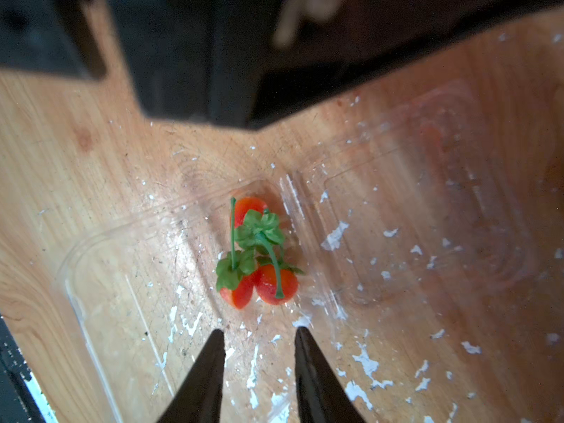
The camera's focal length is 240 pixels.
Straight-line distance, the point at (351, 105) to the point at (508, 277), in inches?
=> 5.2 in
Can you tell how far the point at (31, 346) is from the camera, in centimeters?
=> 15.3 cm
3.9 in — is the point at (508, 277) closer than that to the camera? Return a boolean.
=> false
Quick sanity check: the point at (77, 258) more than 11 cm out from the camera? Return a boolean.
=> true
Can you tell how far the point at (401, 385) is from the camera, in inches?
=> 6.1 in
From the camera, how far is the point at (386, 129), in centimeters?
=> 14.7 cm
